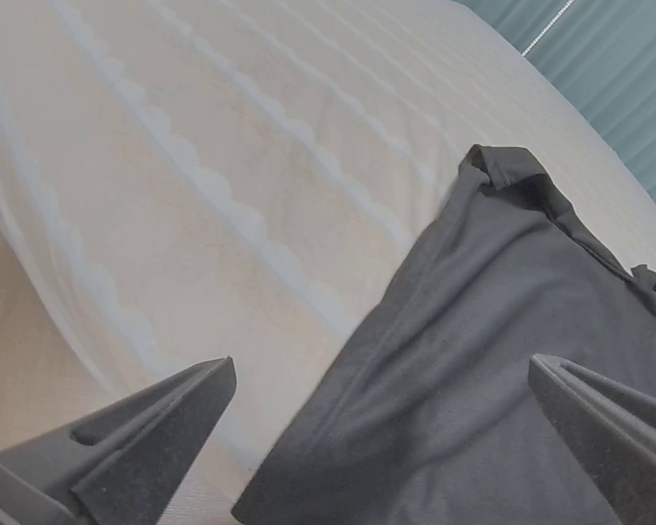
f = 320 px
Judging from the image, how far is the surface at (119, 208) from the surface at (232, 125)? Tell me briefly.
Answer: distance from the surface at (119, 208) to the surface at (232, 125) is roughly 8.8 cm
Is the surface at (220, 473) less than 8 cm from the camera? Write 1 for yes and 0 for no.
Answer: 0
From the camera, how far is the surface at (179, 405)? Tell me briefly.
Answer: The distance from the camera to the surface at (179, 405) is 7.9 cm.
Tell me the distance from the viewpoint to the surface at (376, 504). Tell me briefly.
Answer: The surface at (376, 504) lies at roughly 13.0 cm from the camera.
How far does the surface at (232, 125) lie from the point of view of this shot? Tell me briefly.
Answer: The surface at (232, 125) is at a depth of 19.4 cm.
I want to know how far the surface at (419, 255) is from the surface at (376, 504). Tell me briefly.
Answer: The estimated distance from the surface at (376, 504) to the surface at (419, 255) is 14.2 cm.
Is the surface at (119, 208) more in the foreground than the surface at (419, 255)? Write 1 for yes and 0 for no.
Answer: 1
quick q: the surface at (111, 367) under 7 cm from the cam? Write 1 for yes and 0 for no.
Answer: 0
